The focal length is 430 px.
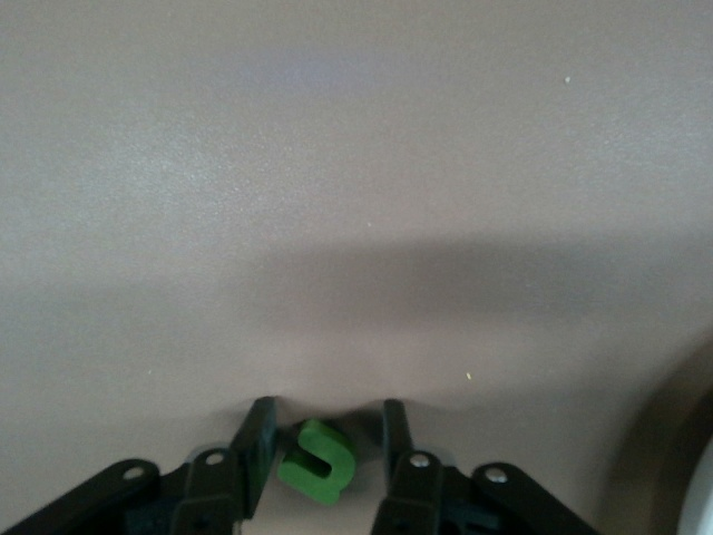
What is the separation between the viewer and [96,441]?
0.526 feet

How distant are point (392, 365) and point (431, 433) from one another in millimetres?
29

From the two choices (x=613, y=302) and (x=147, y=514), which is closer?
(x=147, y=514)

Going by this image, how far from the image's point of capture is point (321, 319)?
155mm

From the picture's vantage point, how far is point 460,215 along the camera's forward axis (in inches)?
5.94

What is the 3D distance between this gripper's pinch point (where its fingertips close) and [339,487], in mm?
22

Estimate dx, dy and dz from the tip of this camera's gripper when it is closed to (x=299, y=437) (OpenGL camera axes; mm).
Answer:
(-10, 1, 14)

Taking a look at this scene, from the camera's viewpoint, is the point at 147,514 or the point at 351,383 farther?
the point at 351,383

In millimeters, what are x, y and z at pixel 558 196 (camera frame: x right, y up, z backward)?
(70, 25, -150)

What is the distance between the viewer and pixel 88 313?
15.6 cm

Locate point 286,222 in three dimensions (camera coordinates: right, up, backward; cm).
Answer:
(-2.6, 1.7, -15.2)

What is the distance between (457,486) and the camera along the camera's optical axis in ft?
0.367

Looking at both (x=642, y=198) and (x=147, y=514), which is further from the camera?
(x=642, y=198)

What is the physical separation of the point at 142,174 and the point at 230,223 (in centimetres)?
3.6

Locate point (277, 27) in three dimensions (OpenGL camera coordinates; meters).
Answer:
(-0.028, 0.083, -0.147)

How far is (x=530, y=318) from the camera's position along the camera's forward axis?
15.3 centimetres

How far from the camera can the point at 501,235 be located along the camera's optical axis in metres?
0.151

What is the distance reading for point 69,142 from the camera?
151 millimetres

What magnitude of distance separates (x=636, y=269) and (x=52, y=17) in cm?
22.2

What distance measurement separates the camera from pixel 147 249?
15.4cm

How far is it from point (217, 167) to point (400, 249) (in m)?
0.070

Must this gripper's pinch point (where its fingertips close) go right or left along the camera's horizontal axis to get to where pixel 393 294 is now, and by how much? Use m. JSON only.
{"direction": "right", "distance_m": 0.023}

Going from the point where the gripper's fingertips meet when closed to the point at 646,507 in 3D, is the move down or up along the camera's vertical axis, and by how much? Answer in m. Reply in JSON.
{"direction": "down", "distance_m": 0.028}

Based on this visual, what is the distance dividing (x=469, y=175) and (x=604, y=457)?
0.374 ft

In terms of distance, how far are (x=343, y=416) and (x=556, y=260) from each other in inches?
3.73
